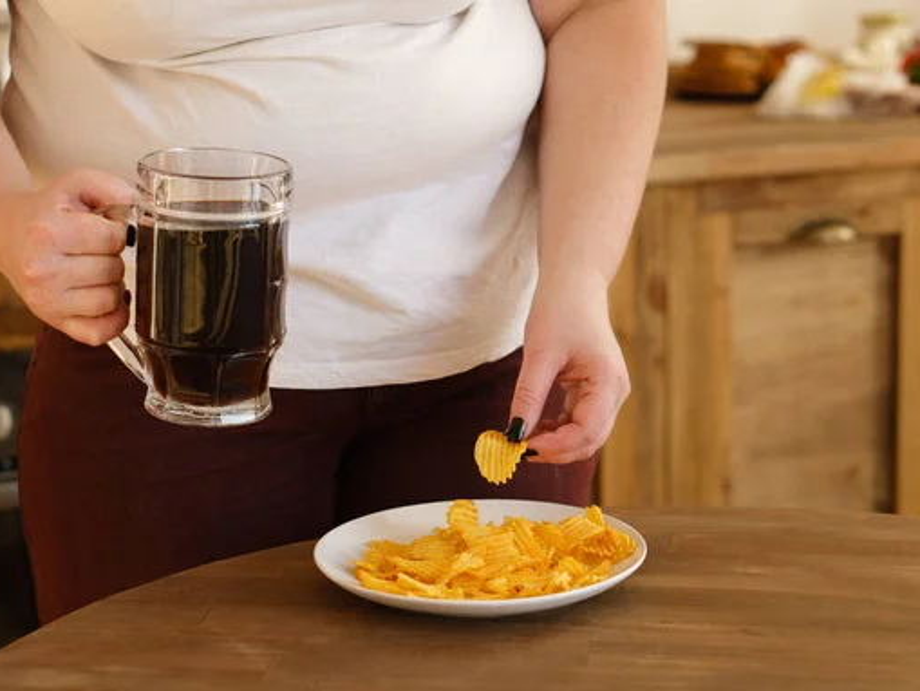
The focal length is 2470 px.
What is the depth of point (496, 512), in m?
1.589
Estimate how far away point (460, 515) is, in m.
1.578
